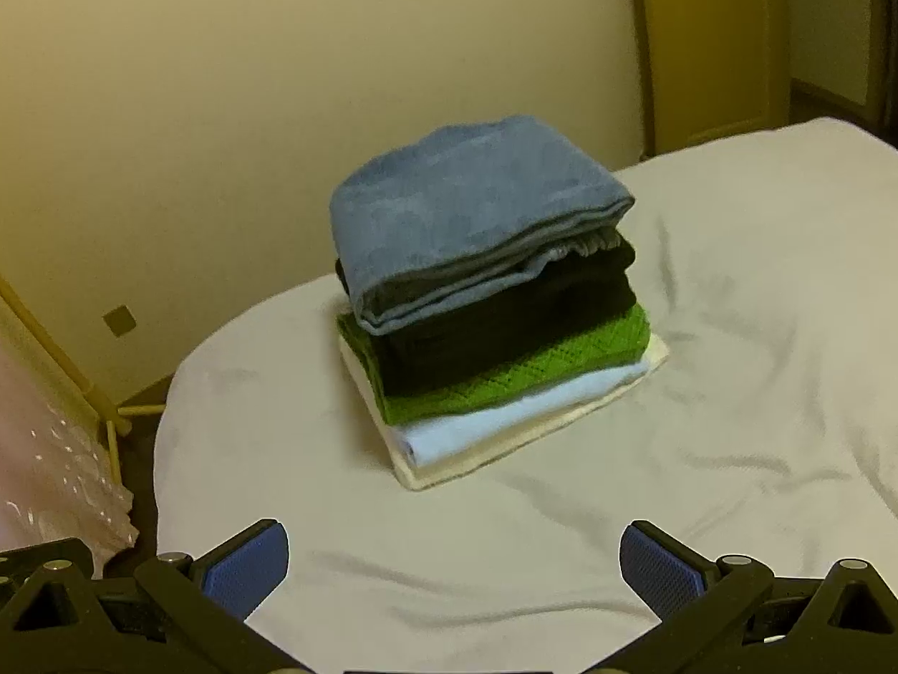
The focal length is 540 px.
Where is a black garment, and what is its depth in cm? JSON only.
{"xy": [580, 293], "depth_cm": 45.4}
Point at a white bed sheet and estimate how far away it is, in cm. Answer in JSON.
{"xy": [838, 306], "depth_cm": 51.0}
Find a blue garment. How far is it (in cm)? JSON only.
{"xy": [452, 218], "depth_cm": 41.2}
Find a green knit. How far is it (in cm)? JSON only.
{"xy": [619, 342], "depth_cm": 50.7}
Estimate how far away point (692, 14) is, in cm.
130.7
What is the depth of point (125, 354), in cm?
145.9
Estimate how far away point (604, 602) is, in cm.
40.6
